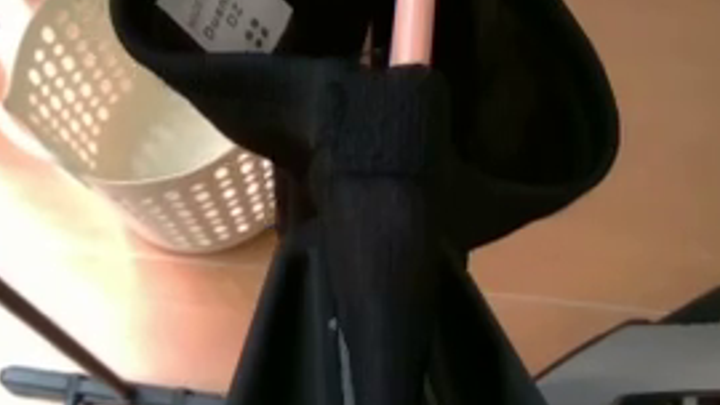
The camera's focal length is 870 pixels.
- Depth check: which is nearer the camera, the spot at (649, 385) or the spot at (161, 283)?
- Between the spot at (161, 283) and the spot at (649, 385), the nearer to the camera turns out to be the spot at (649, 385).
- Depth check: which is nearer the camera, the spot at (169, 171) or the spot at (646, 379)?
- Between the spot at (646, 379) and the spot at (169, 171), the nearer to the camera turns out to be the spot at (646, 379).
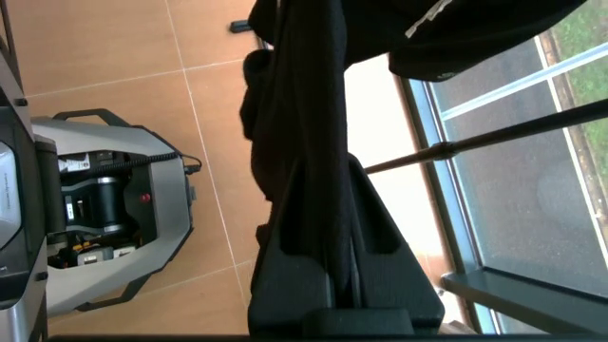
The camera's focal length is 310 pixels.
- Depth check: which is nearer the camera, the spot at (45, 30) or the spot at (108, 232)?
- Between the spot at (108, 232) and the spot at (45, 30), the nearer to the camera turns out to be the spot at (108, 232).
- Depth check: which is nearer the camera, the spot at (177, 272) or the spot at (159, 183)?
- Between the spot at (159, 183) and the spot at (177, 272), the nearer to the camera turns out to be the spot at (159, 183).
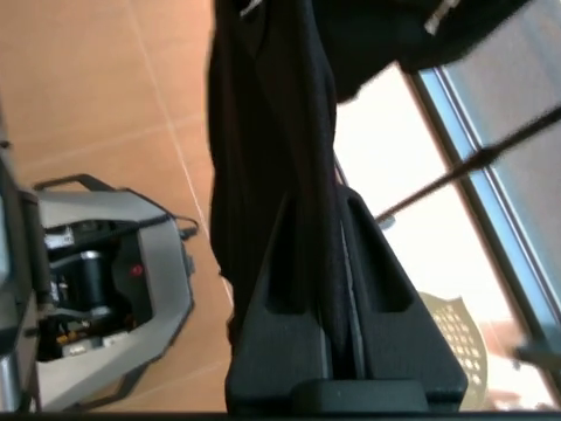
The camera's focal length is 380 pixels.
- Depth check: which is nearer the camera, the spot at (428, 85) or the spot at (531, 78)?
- Between the spot at (531, 78) and the spot at (428, 85), the nearer to the camera turns out to be the spot at (531, 78).
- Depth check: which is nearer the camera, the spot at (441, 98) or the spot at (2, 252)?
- Between the spot at (2, 252) and the spot at (441, 98), the nearer to the camera turns out to be the spot at (2, 252).
